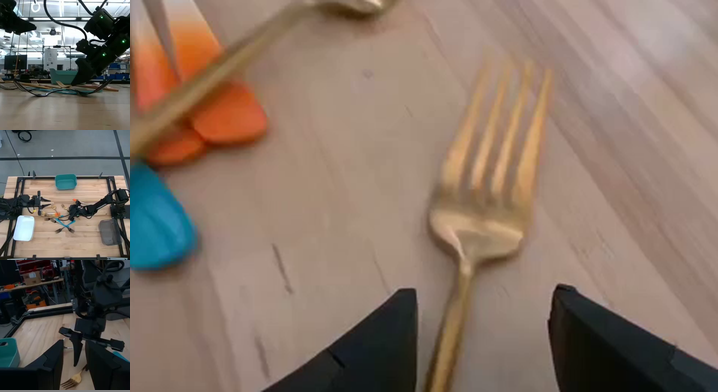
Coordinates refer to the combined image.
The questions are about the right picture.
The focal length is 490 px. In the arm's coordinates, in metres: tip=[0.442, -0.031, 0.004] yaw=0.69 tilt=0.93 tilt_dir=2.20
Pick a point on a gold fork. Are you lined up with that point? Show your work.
Gold fork: at (476, 234)
Where the gripper would land if lowered straight down: (483, 325)
Gap right in the image ~ -0.001 m
Gap up in the image ~ 0.025 m
Image right, in the arm's axes = (cos(yaw), sin(yaw)) = (cos(0.69), sin(0.69)) = (0.771, 0.637)
Image up, in the arm's axes = (-sin(yaw), cos(yaw)) = (-0.637, 0.771)
Move = gap right * image right + gap up * image up = -0.001 * (0.771, 0.637) + 0.025 * (-0.637, 0.771) = (-0.017, 0.019) m
New position = tip + move = (0.442, -0.031) + (-0.017, 0.019) = (0.425, -0.012) m
Distance to move = sqrt((-0.017)**2 + 0.019**2) = 0.025 m
Lined up (within 0.02 m)? 0.025 >= 0.02, so no
